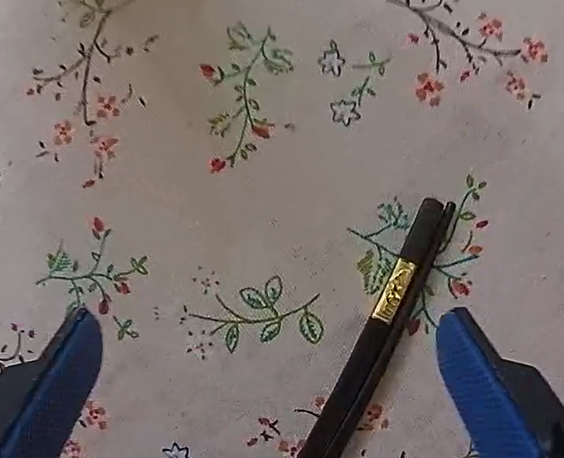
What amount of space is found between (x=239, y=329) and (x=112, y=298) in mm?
45

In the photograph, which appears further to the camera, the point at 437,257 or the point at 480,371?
the point at 437,257

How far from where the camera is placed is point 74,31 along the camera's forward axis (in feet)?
0.598

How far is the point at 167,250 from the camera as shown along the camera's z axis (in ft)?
0.548

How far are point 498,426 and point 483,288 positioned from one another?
78 millimetres

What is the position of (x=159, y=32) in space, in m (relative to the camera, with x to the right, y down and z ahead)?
(-0.046, -0.072, 0.177)

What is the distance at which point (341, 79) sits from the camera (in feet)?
0.547

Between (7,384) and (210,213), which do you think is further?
(210,213)

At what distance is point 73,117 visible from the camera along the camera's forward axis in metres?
0.177

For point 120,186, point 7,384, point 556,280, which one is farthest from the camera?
point 120,186

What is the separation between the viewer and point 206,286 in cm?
16.4

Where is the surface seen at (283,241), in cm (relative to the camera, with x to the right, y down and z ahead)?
(0.0, 0.4, 16.3)

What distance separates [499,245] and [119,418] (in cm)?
13.9

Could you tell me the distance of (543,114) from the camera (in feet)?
0.515

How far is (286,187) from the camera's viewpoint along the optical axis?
165mm

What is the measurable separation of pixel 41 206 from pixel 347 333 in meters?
0.117

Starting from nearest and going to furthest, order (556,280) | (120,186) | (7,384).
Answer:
(7,384) → (556,280) → (120,186)

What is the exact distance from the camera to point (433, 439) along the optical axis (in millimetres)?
150

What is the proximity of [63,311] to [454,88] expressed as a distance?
0.156 m

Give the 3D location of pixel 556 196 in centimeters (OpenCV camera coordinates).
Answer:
(9.2, -0.9, 15.4)

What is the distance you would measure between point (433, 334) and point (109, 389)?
0.109 meters

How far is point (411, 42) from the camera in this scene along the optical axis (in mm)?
164

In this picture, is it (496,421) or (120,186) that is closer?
(496,421)
